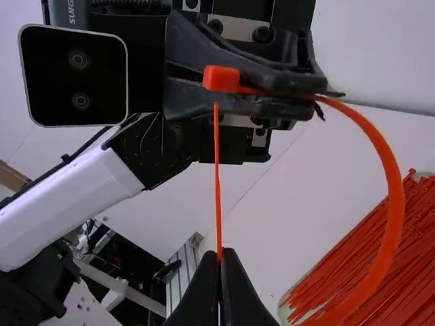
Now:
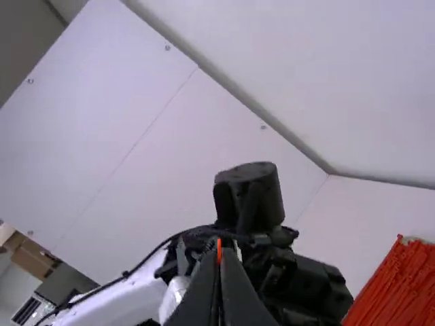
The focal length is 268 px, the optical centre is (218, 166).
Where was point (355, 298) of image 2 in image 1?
[347, 233]
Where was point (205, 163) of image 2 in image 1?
hidden
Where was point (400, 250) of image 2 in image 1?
[410, 186]
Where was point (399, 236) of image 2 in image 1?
[411, 170]
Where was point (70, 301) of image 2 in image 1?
moved
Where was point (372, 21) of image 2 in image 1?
out of view
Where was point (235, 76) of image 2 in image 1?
out of view
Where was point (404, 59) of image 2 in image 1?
out of view
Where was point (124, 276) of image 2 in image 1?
moved
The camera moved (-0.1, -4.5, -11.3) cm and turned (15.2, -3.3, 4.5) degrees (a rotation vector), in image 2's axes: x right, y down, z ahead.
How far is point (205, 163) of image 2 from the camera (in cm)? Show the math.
Match in image 1: hidden, so can't triangulate
Depth ≈ 89.7 cm
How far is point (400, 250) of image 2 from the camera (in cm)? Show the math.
Match in image 1: (410, 186)
Lens distortion: small
Without the rotation = (410, 186) rotated by (-15.2, 3.3, -4.5) degrees = (449, 246)
Shift in x = 449 - 400 = 49 px
Pixels from centre = 449 - 218 = 231 px
Depth = (focal length · move right - pixels from centre · move ahead) / shift = (268 · (-0.1) - 231 · (-11.3)) / 49 = (-26.8 - (-2610.3)) / 49 = 2583.5 / 49 = 52.7 cm
